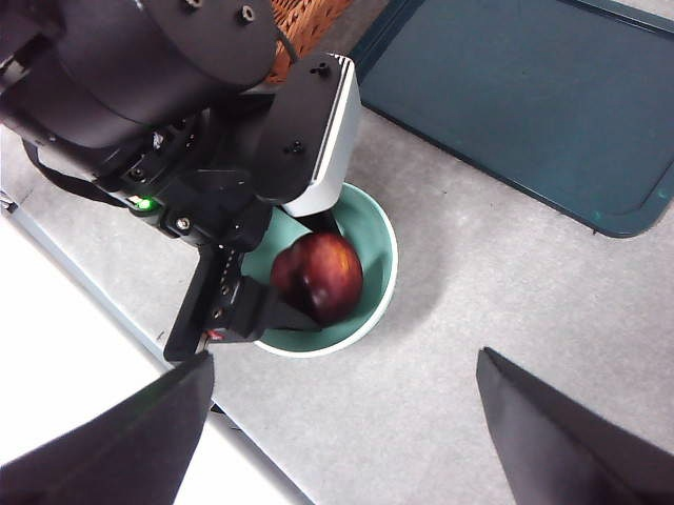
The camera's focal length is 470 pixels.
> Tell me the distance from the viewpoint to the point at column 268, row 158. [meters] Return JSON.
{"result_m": 0.20}
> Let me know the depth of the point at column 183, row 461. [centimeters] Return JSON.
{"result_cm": 11}
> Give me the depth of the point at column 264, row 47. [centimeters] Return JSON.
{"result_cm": 17}
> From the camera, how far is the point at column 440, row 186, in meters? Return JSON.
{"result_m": 0.36}
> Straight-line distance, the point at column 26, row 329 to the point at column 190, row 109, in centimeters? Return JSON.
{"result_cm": 36}
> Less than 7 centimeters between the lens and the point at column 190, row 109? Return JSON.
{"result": false}
